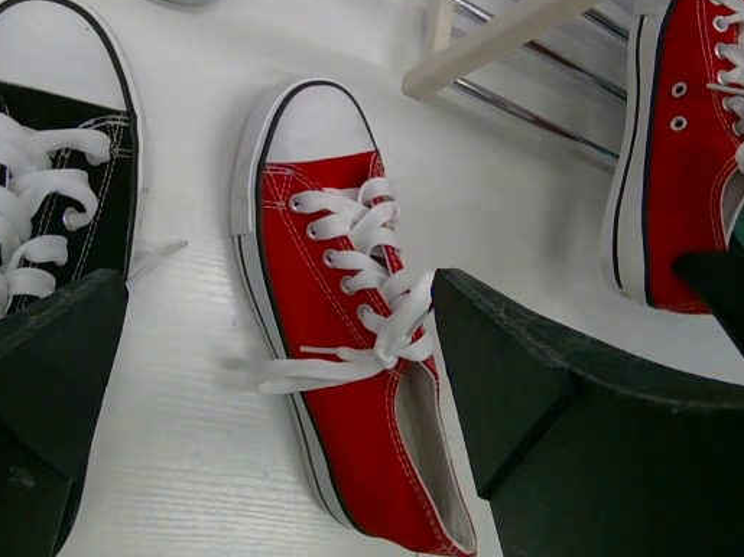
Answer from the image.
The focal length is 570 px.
With the red sneaker located at (x=689, y=153) as reference, camera depth of the black sneaker located at (x=38, y=145): closer.
The horizontal direction the black sneaker located at (x=38, y=145) must move in the image to reach the red sneaker located at (x=689, y=153) is right.
